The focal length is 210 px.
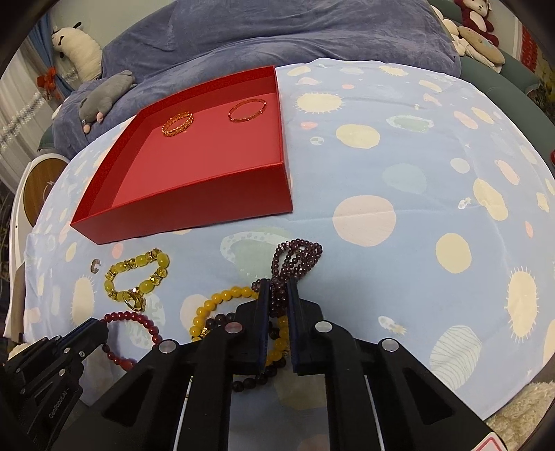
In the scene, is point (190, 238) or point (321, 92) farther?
point (321, 92)

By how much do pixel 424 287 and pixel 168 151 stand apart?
1.052 feet

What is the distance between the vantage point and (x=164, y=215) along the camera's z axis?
0.155 metres

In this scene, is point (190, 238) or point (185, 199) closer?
point (185, 199)

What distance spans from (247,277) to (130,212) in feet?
0.363

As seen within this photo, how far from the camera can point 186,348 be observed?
2.62 inches

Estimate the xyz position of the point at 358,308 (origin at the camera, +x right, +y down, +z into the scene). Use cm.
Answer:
(5.0, 4.7, 12.3)

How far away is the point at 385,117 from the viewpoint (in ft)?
0.695

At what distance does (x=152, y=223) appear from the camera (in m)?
0.164

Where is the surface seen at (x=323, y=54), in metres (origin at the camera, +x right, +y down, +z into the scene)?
(0.174, -0.695, 0.609)

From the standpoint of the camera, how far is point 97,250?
0.192 metres

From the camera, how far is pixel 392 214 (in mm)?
149

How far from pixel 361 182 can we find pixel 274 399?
17.4 cm

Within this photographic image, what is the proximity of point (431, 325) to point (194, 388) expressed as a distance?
13.8cm

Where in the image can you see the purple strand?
(298, 257)

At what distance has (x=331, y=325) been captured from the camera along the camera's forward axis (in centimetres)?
7.8

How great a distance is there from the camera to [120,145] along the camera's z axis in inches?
9.19

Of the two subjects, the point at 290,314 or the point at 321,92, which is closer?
the point at 290,314
